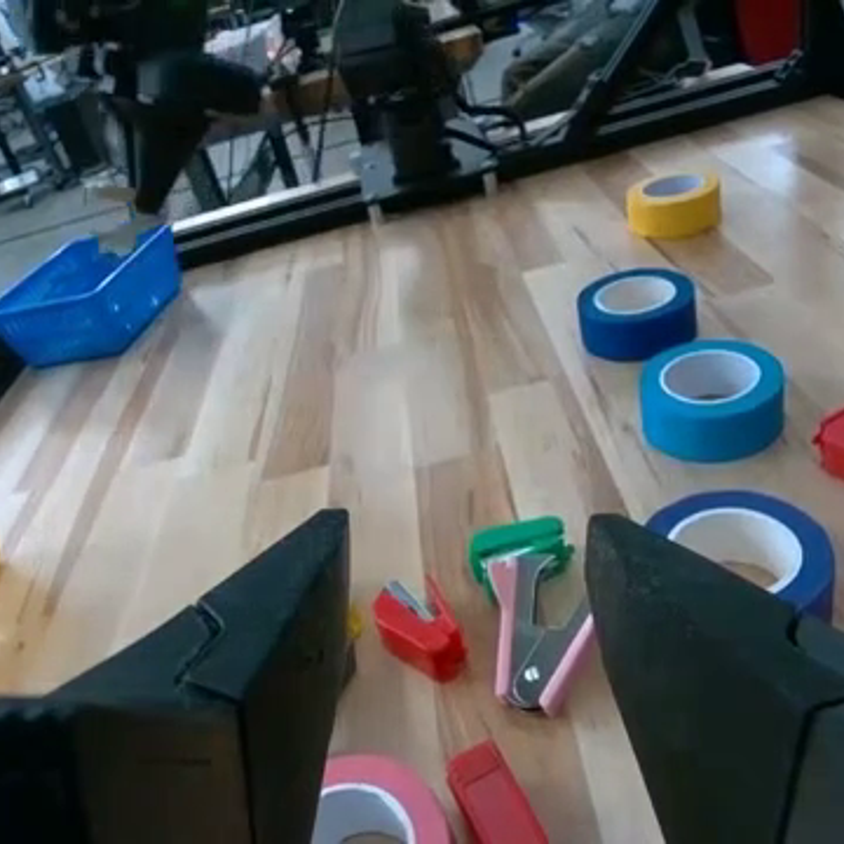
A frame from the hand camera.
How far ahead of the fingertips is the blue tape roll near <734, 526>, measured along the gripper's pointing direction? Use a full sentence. The forward offset of the blue tape roll near <734, 526> from the gripper's fingertips along the gripper's axis is 144 mm.
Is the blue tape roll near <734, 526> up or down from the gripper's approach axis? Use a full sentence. For pointing at the blue tape roll near <734, 526>, the required vertical shift in gripper coordinates is down.
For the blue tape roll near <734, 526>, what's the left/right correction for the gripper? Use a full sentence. The side-to-side move that centers the gripper on the blue tape roll near <734, 526> is 106 mm to the right.
